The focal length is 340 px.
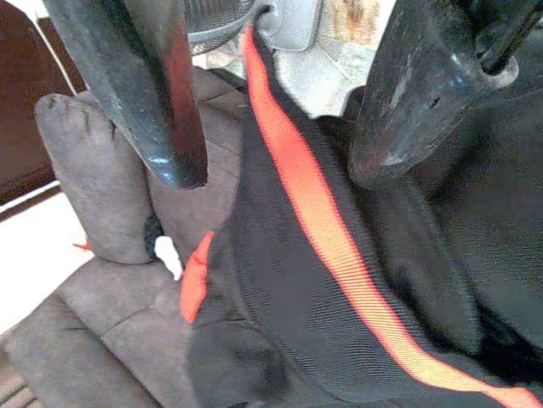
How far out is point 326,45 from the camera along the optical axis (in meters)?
0.862

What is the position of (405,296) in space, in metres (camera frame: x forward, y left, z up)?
(0.106, -0.041, -0.029)

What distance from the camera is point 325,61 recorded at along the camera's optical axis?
891 millimetres

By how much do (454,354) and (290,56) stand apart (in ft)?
3.170

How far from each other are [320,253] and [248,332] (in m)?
0.080

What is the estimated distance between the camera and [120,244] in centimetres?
92.1

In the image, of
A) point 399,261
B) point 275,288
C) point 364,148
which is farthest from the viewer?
point 275,288

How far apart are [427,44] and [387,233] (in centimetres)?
6.2

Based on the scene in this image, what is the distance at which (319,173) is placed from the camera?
0.101 meters

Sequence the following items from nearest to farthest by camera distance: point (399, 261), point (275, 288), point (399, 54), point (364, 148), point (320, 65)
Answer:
point (399, 54)
point (364, 148)
point (399, 261)
point (275, 288)
point (320, 65)

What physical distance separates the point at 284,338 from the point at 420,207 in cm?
7.6

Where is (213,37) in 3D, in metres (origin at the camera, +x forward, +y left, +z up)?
(0.484, 0.081, 0.234)

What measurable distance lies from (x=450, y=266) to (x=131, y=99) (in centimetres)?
9.9

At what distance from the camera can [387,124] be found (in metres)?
0.073

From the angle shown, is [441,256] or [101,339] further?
[101,339]

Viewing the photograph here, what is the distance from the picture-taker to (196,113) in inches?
3.44

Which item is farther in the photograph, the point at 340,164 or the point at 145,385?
the point at 145,385

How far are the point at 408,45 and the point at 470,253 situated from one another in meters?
0.074

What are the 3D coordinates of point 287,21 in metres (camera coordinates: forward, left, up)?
(0.792, -0.036, 0.420)

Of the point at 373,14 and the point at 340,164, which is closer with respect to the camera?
the point at 340,164

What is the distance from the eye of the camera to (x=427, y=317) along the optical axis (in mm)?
105

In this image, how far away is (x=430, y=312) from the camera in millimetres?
104

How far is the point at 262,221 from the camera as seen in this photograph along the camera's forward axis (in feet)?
0.398
